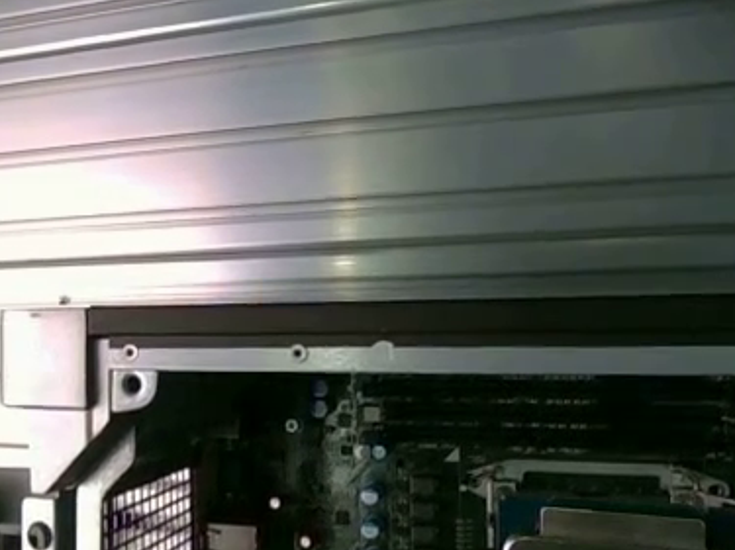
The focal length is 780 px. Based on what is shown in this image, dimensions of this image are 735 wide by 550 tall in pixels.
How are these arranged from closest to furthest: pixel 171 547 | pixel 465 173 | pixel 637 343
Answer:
pixel 637 343, pixel 171 547, pixel 465 173

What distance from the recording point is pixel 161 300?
363mm

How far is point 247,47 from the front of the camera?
0.36 meters

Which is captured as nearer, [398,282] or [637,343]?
[637,343]

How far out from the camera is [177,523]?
0.28m

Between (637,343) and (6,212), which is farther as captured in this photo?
(6,212)

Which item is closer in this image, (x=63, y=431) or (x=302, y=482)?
(x=63, y=431)

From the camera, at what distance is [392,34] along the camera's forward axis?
34.7 centimetres

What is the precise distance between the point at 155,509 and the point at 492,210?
18.0cm

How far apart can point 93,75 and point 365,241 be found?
0.17 m

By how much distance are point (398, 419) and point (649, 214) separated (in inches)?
5.04

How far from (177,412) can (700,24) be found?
9.86 inches

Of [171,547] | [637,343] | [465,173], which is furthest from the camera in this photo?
[465,173]

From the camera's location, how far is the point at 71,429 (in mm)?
201

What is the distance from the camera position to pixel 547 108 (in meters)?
0.33

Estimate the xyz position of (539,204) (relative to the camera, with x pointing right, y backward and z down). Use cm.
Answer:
(7.0, -32.8, -2.9)

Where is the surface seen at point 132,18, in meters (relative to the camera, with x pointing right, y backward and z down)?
(-0.117, -0.378, -0.128)

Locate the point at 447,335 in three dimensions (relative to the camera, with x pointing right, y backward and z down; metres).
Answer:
(0.018, -0.179, 0.014)

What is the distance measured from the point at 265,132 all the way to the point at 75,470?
0.639ft

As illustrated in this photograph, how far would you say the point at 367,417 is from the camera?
307 mm

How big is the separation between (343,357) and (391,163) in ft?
0.57

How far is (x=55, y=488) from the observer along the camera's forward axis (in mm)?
208

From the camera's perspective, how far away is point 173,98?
369 mm
